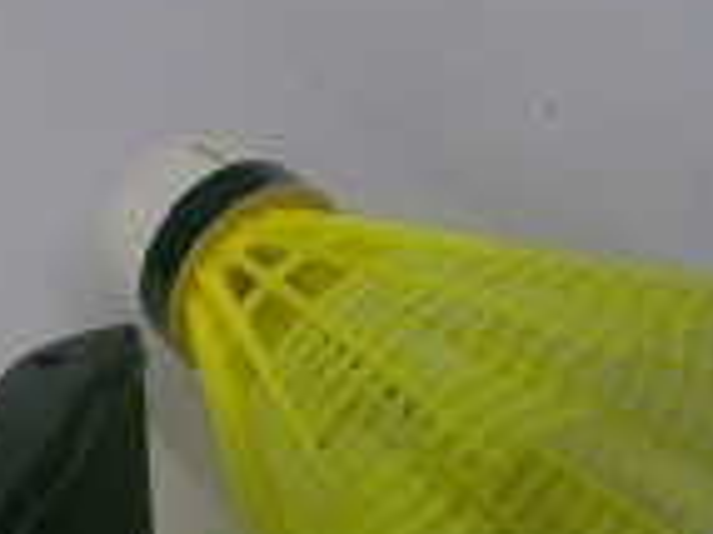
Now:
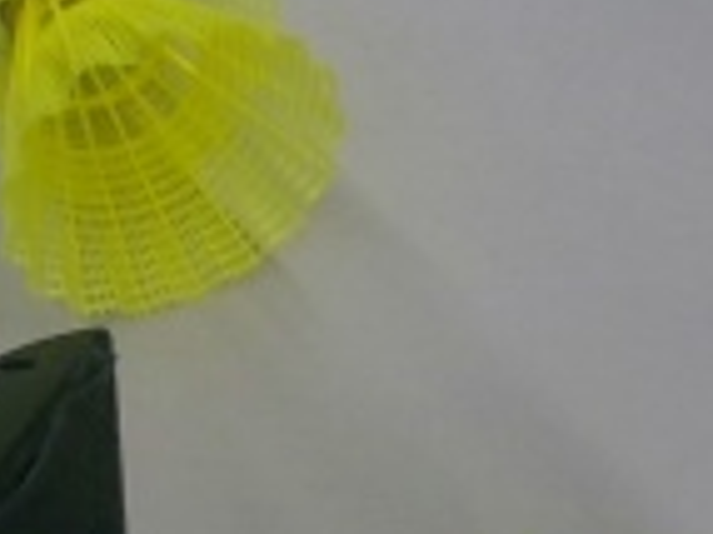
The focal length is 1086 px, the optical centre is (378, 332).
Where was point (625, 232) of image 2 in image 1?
out of view
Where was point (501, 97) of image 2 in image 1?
out of view
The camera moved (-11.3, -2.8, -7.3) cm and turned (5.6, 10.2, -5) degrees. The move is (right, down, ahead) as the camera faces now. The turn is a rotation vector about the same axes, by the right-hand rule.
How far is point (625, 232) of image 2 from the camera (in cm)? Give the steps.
Match in image 1: out of view, so can't triangulate
Depth ≈ 24.6 cm
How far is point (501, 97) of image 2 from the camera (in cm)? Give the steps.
Match in image 1: out of view, so can't triangulate
Depth ≈ 25.8 cm
